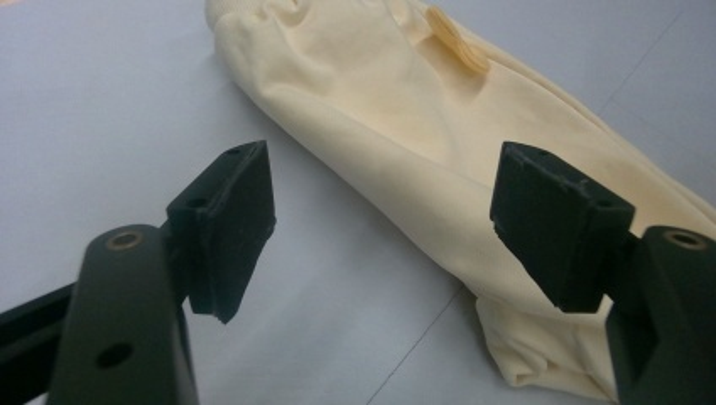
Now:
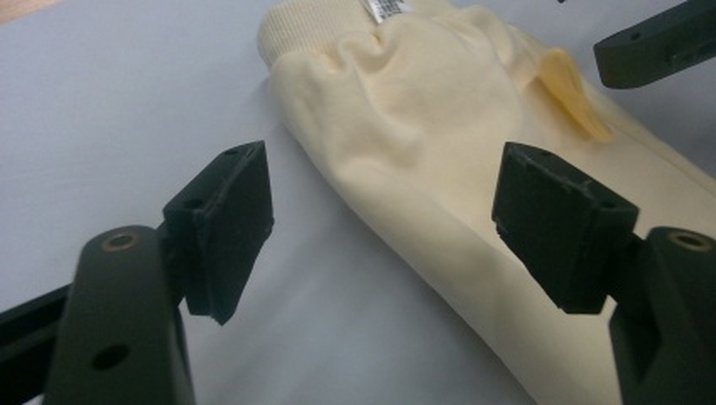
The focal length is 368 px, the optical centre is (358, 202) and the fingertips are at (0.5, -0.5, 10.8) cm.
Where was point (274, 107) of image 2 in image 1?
[220, 63]
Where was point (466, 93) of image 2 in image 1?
[365, 38]
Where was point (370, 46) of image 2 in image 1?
[288, 5]
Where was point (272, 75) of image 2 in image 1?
[216, 34]
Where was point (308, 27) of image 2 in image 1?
out of view
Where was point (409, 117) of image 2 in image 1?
[322, 57]
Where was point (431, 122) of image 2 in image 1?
[339, 60]
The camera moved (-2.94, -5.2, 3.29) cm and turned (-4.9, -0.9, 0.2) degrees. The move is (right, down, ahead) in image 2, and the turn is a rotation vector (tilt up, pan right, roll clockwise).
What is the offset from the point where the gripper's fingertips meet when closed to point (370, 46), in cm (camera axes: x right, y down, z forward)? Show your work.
Same point in image 1: (288, 5)
Lens distortion: small
Without the rotation = (288, 5) rotated by (4.9, 0.9, -0.2) degrees = (290, -37)
Parallax in y = -37 - 46 = -83 px
Pixels from centre = -37 - 202 = -239 px
Depth = (focal length * move down - pixels from centre * move ahead) / parallax = (368 * (-5.2) - (-239) * 3.29) / (-83) = (-1913.6 - (-786.31)) / (-83) = -1127.29 / (-83) = 13.6 cm
Right of the camera = (x - centre x) * depth / focal length = (370 - 358) * 13.6 / 368 = 0.4 cm
Down from the camera = (y - centre y) * depth / focal length = (46 - 202) * 13.6 / 368 = -5.8 cm
Offset = (right, down, depth) - fingertips = (0.4, -5.8, 13.6) - (0.5, -0.5, 10.8) = (-0.1, -5.3, 2.8) cm
Between the fingers? no
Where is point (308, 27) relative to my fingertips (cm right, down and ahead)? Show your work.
Same point in image 1: out of view, so can't triangulate
Estimated depth: about 14.2 cm
Right of the camera = (x - centre x) * depth / focal length = (308 - 358) * 14.2 / 368 = -1.9 cm
Down from the camera = (y - centre y) * depth / focal length = (27 - 202) * 14.2 / 368 = -6.8 cm
Offset = (right, down, depth) - fingertips = (-1.9, -6.8, 14.2) - (0.5, -0.5, 10.8) = (-2.4, -6.3, 3.4) cm
Between the fingers? no
